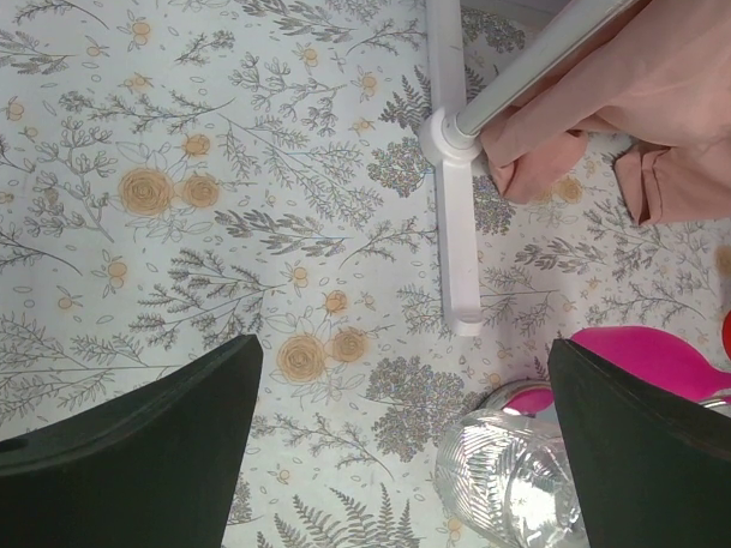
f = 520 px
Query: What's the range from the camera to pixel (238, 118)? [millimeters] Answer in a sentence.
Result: Pixel (238, 118) has a depth from the camera of 454 mm.
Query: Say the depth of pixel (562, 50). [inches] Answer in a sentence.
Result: The range from the camera to pixel (562, 50) is 12.7 in.
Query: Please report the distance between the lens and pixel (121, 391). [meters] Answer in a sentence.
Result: The camera is separated from pixel (121, 391) by 0.401 m.
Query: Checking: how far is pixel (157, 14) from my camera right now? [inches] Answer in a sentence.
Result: Pixel (157, 14) is at a depth of 17.8 in.
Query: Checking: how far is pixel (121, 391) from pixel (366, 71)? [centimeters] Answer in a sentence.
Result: The vector from pixel (121, 391) to pixel (366, 71) has a length of 34.5 cm.
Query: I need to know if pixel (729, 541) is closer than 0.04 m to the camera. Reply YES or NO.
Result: NO
